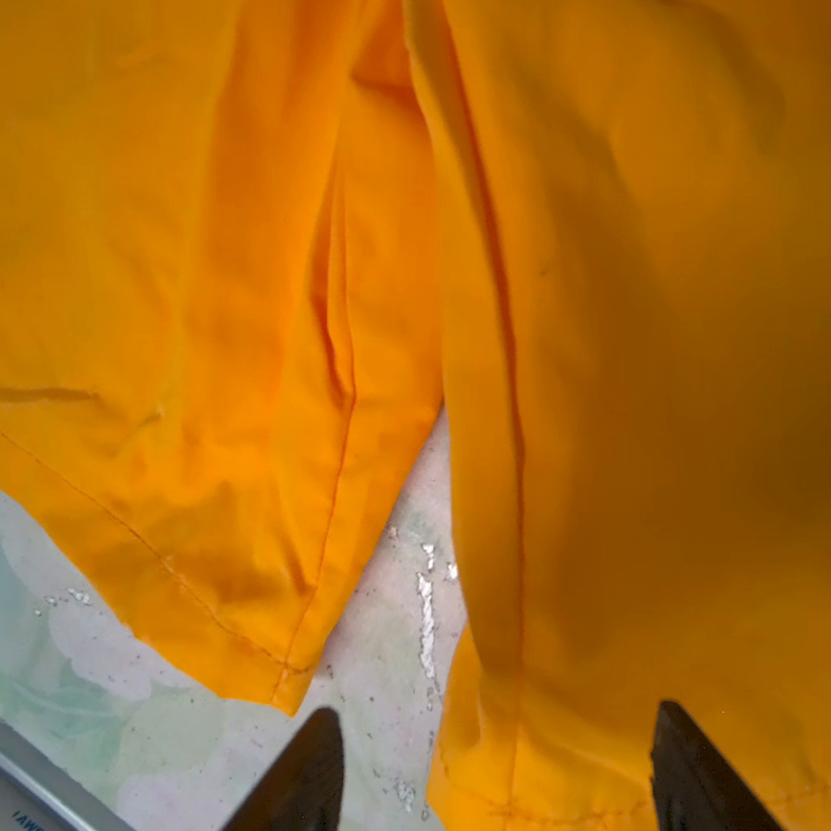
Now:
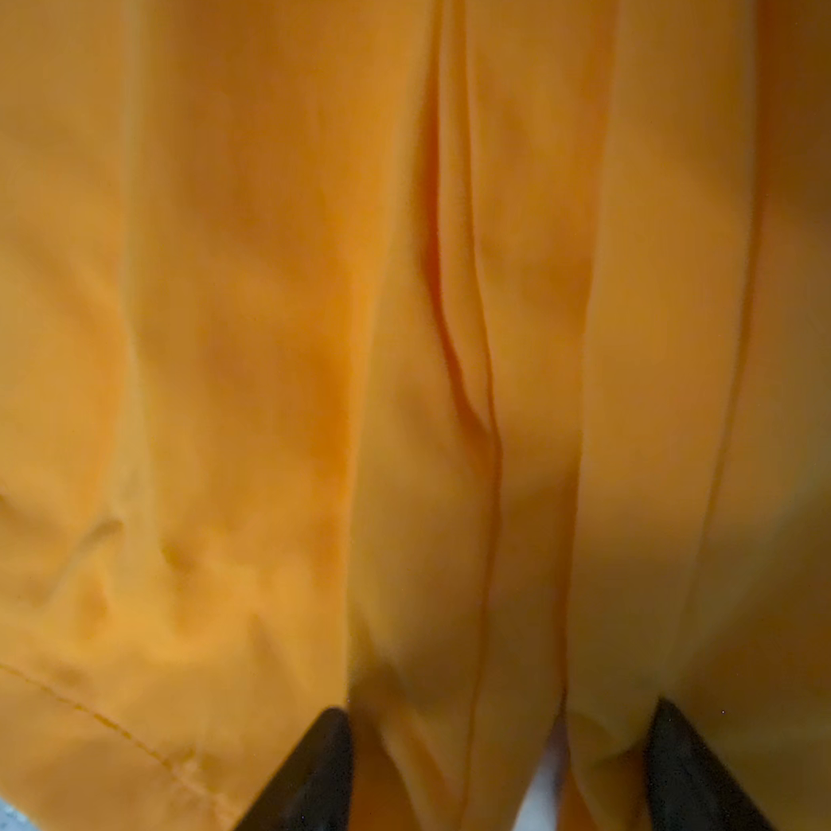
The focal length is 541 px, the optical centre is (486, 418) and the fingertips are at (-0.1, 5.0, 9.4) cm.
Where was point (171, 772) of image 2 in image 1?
[159, 560]
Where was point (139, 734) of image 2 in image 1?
[150, 541]
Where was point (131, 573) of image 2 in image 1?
[162, 445]
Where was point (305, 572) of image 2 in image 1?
[254, 454]
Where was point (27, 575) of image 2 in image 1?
[106, 440]
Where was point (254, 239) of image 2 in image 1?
[245, 274]
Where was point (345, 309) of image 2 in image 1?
[287, 315]
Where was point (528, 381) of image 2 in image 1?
[372, 366]
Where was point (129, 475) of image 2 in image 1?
[167, 390]
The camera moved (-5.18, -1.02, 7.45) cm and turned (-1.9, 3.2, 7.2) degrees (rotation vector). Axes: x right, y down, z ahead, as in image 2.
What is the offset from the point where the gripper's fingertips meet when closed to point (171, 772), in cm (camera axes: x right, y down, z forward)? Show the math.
In image 1: (159, 560)
Lens distortion: small
Without the rotation = (159, 560) rotated by (1.9, -3.2, -7.2) degrees = (140, 588)
Parallax in y = 588 − 772 = -184 px
Pixels from centre = 588 − 418 = 170 px
Depth = (focal length × move down − pixels from centre × move ahead) / parallax = (541 × (-1.02) − 170 × 7.45) / (-184) = (-551.82 − 1266.5) / (-184) = -1818.32 / (-184) = 9.9 cm
Right of the camera ≈ -5.8 cm
Down from the camera ≈ 6.1 cm
Offset = (right, down, depth) − fingertips = (-5.8, 6.1, 9.9) − (-0.1, 5.0, 9.4) = (-5.7, 1.1, 0.5) cm
Between the fingers? no
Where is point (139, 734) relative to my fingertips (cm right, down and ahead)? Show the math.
In image 1: (150, 541)
Lens distortion: small
Without the rotation = (150, 541) rotated by (1.9, -3.2, -7.2) degrees = (128, 570)
Parallax in y = 570 − 734 = -164 px
Pixels from centre = 570 − 418 = 152 px
Depth = (focal length × move down − pixels from centre × move ahead) / parallax = (541 × (-1.02) − 152 × 7.45) / (-164) = (-551.82 − 1132.4) / (-164) = -1684.22 / (-164) = 10.3 cm
Right of the camera ≈ -6.7 cm
Down from the camera ≈ 5.7 cm
Offset = (right, down, depth) − fingertips = (-6.7, 5.7, 10.3) − (-0.1, 5.0, 9.4) = (-6.6, 0.7, 0.9) cm
Between the fingers? no
